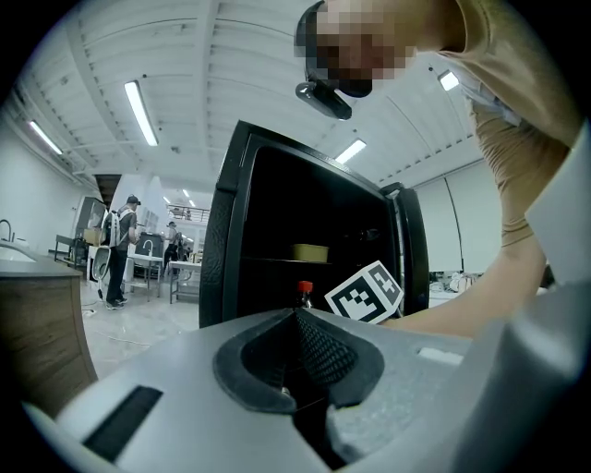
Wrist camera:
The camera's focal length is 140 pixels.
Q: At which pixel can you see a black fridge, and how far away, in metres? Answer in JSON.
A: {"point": [231, 231], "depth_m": 0.14}
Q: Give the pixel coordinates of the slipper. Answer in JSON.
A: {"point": null}
